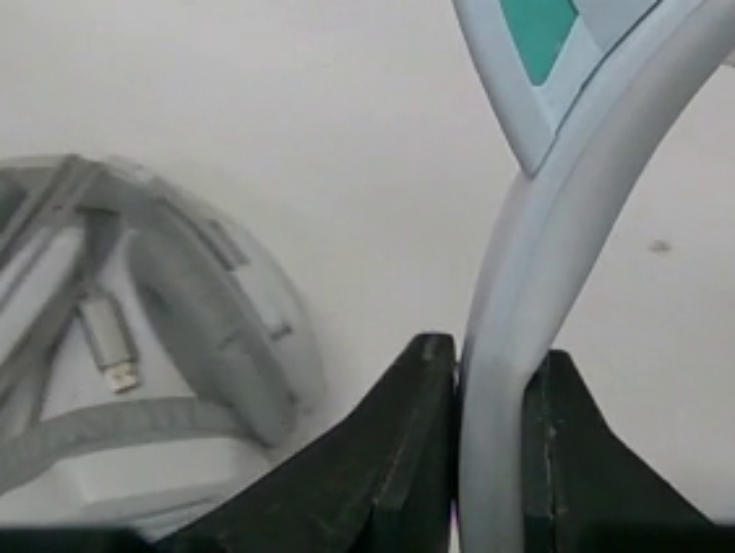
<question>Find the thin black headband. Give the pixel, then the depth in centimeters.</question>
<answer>can't see any thin black headband</answer>
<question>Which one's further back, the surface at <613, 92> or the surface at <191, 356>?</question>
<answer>surface at <191, 356></answer>
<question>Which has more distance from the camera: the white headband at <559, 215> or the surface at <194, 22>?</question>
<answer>surface at <194, 22></answer>
